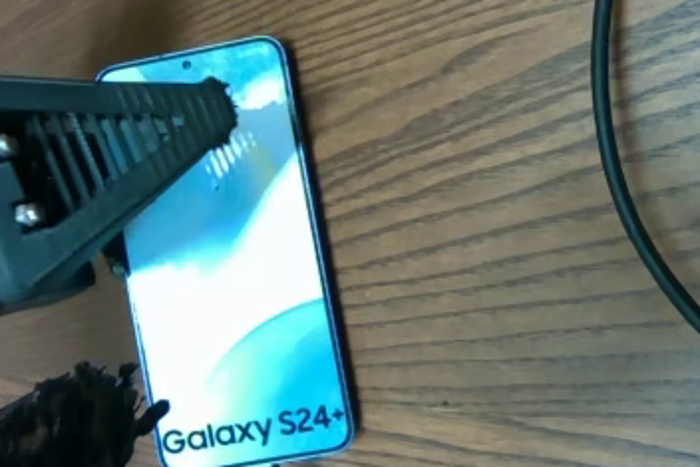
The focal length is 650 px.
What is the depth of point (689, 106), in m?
0.171
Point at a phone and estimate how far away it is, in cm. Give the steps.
Location: (229, 289)
Endpoints: (190, 52), (260, 463)
Apparent size = sqrt((260 - 190)**2 + (463 - 52)**2) = 417 px
True size ~ 16.0 cm
Depth = focal length * true size / apparent size = 650 * 16.0 / 417 = 24.9 cm
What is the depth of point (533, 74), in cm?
19.4
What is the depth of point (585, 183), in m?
0.189
